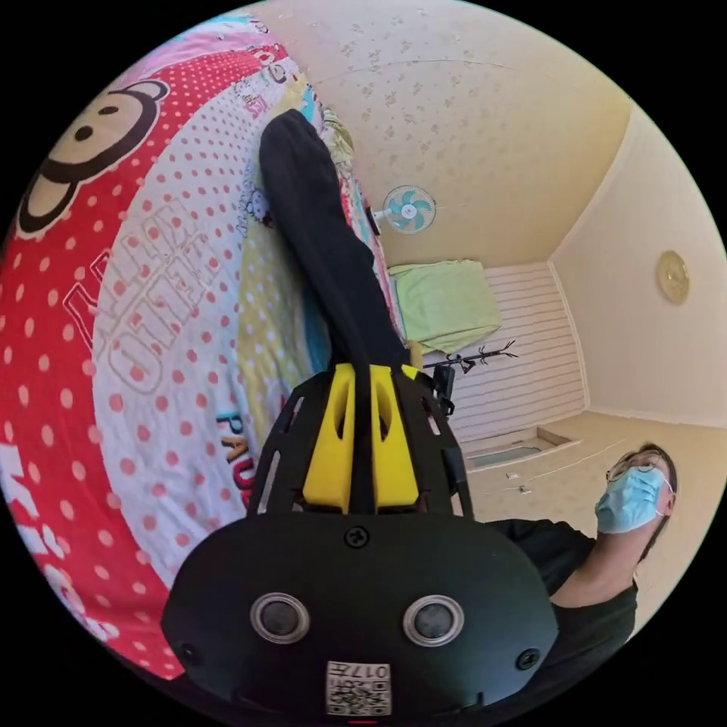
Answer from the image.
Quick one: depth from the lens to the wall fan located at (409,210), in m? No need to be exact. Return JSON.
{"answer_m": 1.1}
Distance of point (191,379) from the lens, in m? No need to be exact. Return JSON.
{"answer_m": 0.1}
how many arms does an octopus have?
An octopus has eight arms.
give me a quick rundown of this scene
It's a fisheye view of an indoor room, with a black and yellow gripper in the foreground holding some dark fabric over a bed with a colorful cartoon print. A person in glasses and a face mask is at the lower right. A fan, a green cloth and a coat rack are visible further back.
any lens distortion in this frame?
Yes, it's a strong fisheye, with a circular image, curved lines and black corners.
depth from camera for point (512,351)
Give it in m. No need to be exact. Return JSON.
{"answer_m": 2.2}
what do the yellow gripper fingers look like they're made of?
They look like molded or 3D-printed plastic.
